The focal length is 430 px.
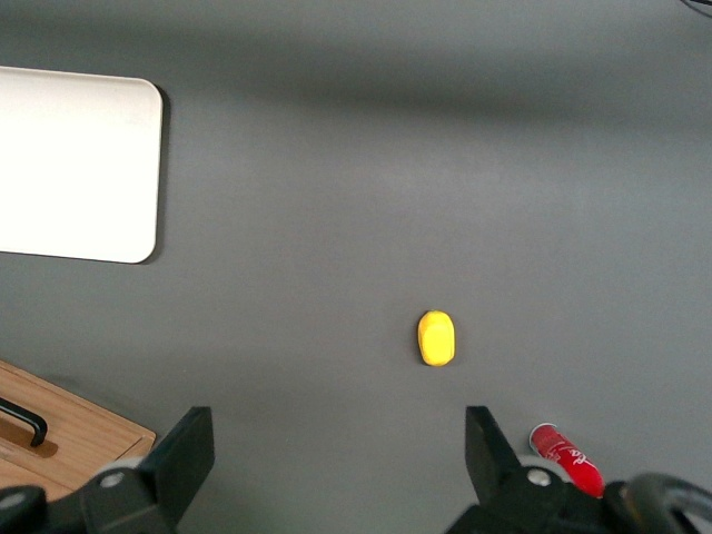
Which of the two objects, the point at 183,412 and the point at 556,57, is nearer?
the point at 556,57

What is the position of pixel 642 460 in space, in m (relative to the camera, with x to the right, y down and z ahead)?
(0.432, 0.297, 0.653)

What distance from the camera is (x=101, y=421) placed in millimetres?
624

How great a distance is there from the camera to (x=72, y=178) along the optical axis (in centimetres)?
62.6

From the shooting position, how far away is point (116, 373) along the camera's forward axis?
2.131ft

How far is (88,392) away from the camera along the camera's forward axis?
0.65m

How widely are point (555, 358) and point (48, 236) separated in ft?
2.56

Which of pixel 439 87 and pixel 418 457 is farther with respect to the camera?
pixel 418 457

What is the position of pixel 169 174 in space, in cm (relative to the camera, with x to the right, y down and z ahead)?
(-28.1, -13.7, 62.5)

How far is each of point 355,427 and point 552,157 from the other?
497mm

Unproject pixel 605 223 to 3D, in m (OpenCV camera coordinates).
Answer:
(0.358, -0.065, 0.625)

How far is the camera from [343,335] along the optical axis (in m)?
0.64

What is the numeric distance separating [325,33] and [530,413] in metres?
0.64

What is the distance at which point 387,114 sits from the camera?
2.021 feet

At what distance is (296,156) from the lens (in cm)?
62.2

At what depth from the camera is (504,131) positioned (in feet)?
2.02

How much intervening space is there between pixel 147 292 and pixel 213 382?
6.60 inches

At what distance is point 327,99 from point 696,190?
0.56 meters

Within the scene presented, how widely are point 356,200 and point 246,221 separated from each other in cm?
16.5

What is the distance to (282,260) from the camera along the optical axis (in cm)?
63.4

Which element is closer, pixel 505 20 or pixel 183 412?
pixel 505 20
